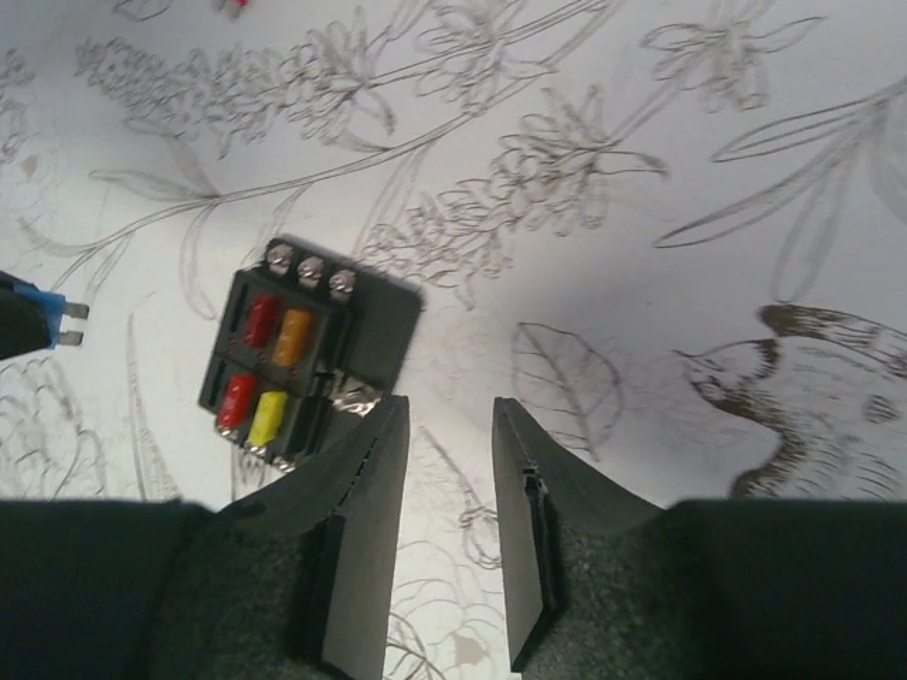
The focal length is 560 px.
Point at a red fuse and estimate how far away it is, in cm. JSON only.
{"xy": [265, 305], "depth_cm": 19.4}
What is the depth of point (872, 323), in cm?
15.0
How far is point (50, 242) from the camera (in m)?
0.28
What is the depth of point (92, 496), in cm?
27.0
